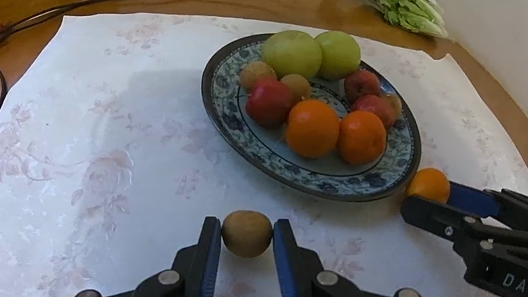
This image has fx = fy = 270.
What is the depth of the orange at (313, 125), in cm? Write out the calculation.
Actual span ≈ 3.5 cm
Edges: (308, 157), (317, 100)
Span in pixels = √((317 − 308)² + (157 − 100)²) = 58 px
Depth = focal length × actual span ÷ span in pixels = 270 × 3.5 ÷ 58 = 16.3 cm
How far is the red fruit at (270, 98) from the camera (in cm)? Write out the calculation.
Actual span ≈ 3.0 cm
Edges: (258, 124), (279, 81)
Span in pixels = √((279 − 258)² + (124 − 81)²) = 48 px
Depth = focal length × actual span ÷ span in pixels = 270 × 3.0 ÷ 48 = 16.9 cm
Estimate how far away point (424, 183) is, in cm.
15.0
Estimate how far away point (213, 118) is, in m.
0.156
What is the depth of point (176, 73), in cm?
20.8
